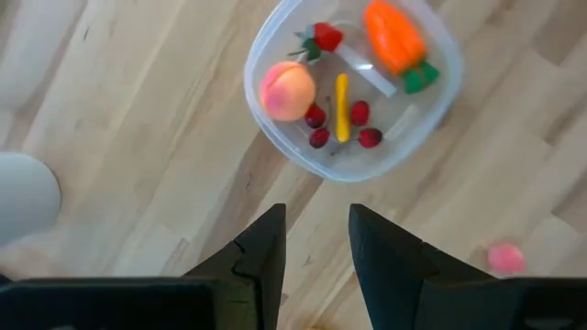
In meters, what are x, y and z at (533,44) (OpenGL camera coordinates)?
(0.234, 0.121, -0.289)

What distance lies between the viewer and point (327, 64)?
0.989 feet

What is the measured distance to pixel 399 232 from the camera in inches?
3.28

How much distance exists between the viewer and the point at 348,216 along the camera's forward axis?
333 millimetres

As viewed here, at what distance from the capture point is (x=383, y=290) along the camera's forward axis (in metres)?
0.077

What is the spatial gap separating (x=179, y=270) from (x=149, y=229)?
0.203 ft

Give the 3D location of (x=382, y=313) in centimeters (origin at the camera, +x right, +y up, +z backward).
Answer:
(2.3, -3.9, -7.9)

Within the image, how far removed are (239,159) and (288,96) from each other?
0.101m

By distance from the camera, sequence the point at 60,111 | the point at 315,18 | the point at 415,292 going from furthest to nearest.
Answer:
the point at 60,111 > the point at 315,18 > the point at 415,292

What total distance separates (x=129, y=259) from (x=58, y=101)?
20.5 cm

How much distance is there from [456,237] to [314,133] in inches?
7.93

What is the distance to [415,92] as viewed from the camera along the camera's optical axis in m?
0.270

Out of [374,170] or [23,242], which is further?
[23,242]

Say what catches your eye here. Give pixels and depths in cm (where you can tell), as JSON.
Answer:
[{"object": "orange carrot", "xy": [394, 34], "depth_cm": 25.4}, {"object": "clear round tupperware", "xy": [353, 87]}]

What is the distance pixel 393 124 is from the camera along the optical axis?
1.003 ft

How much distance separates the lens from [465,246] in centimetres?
33.4

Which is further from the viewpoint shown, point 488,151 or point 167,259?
point 167,259

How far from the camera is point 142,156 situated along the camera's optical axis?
0.342m
